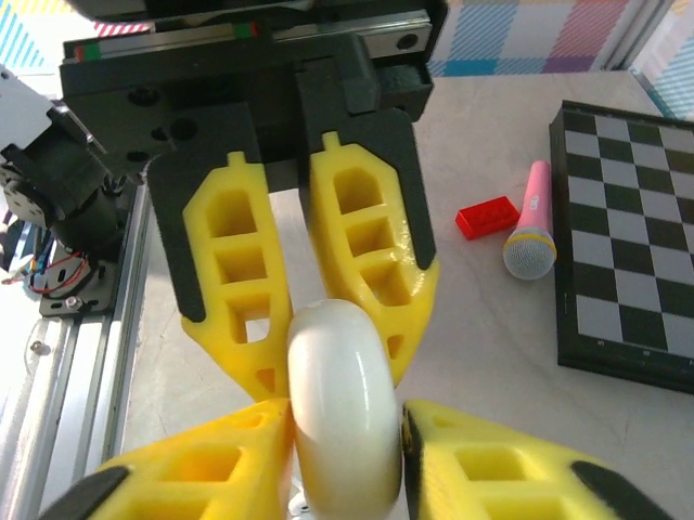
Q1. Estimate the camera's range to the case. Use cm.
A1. Roughly 7.7 cm.

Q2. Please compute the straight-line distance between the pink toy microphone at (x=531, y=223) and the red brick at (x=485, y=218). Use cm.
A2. Roughly 4.9 cm.

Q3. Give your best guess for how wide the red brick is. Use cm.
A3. Roughly 3.6 cm.

